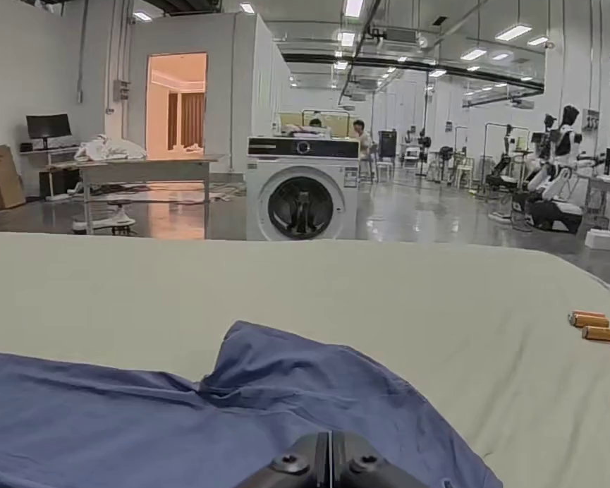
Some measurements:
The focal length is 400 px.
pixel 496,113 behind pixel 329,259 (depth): 6.25 m
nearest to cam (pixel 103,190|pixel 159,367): Pixel 159,367
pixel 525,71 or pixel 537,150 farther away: Pixel 525,71
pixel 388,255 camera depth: 0.94 m
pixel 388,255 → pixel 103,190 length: 6.15 m
